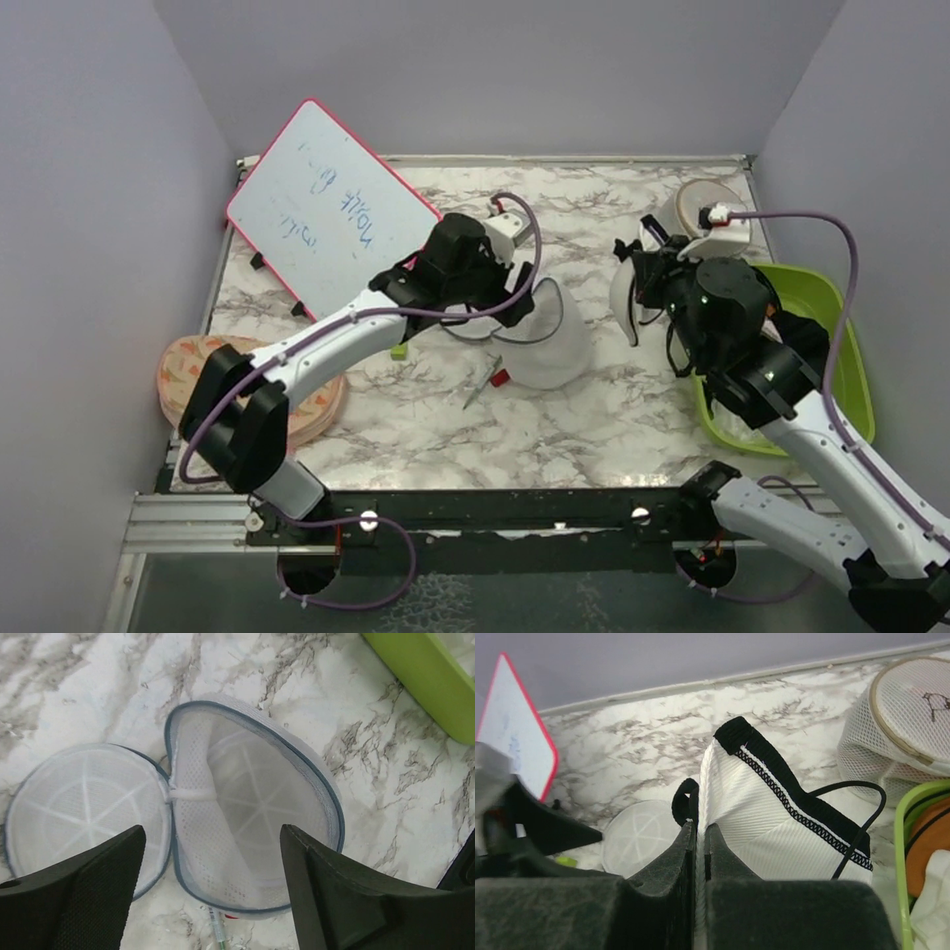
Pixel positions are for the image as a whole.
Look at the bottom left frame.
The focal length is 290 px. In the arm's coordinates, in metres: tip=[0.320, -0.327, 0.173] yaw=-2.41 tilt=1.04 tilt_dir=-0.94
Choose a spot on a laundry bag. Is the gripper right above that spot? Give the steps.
Laundry bag: pixel (254, 810)
Going straight down, the gripper lands at: (196, 834)
Gap right in the image ≈ 0.069 m
Gap up in the image ≈ 0.027 m
Image right, in the arm's axes = (cos(yaw), sin(yaw)) = (cos(-2.41), sin(-2.41)) = (-0.744, -0.668)
Image up, in the arm's axes = (-sin(yaw), cos(yaw)) = (0.668, -0.744)
Move = gap right * image right + gap up * image up = 0.069 * (-0.744, -0.668) + 0.027 * (0.668, -0.744) = (-0.033, -0.066) m
Goal = tip + move = (0.320, -0.327) + (-0.033, -0.066) = (0.287, -0.393) m
Distance to move = sqrt((-0.033)^2 + (-0.066)^2) = 0.074 m
Lined up (within 0.02 m)? 0.074 >= 0.02, so no
